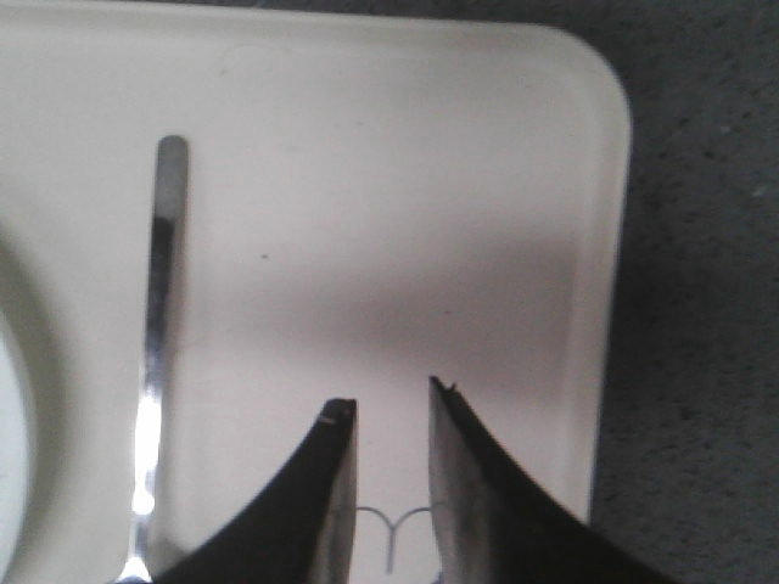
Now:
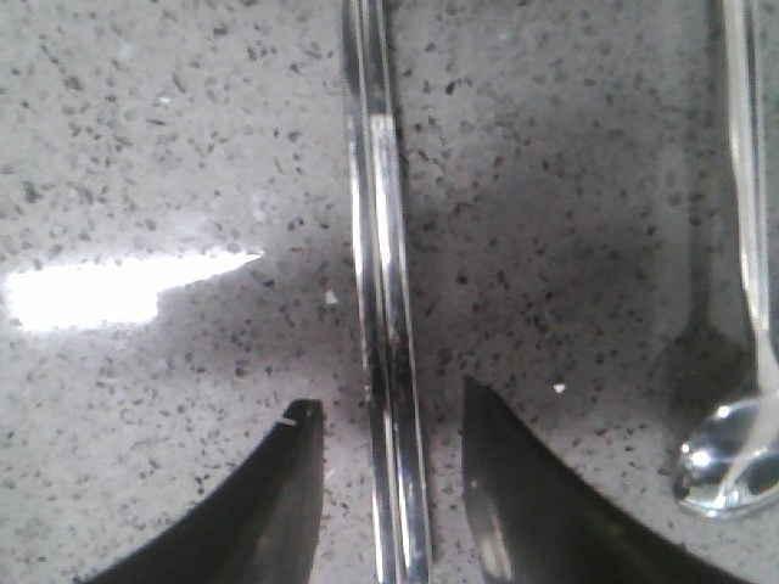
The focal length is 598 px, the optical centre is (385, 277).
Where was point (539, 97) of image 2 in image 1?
out of view
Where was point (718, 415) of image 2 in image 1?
out of view
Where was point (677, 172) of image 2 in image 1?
out of view
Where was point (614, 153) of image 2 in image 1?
out of view
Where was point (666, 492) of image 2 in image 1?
out of view
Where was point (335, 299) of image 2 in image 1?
out of view
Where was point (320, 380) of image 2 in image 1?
out of view
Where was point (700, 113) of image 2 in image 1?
out of view
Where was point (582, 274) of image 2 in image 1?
out of view
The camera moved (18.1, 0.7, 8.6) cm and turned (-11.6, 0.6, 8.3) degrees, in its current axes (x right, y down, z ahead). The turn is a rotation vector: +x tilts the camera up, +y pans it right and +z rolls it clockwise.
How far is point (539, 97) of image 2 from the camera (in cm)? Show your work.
Match in image 1: out of view, so can't triangulate
Estimated depth ≈ 12.9 cm
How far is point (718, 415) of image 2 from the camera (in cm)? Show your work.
Match in image 1: out of view, so can't triangulate
Estimated depth ≈ 13.8 cm
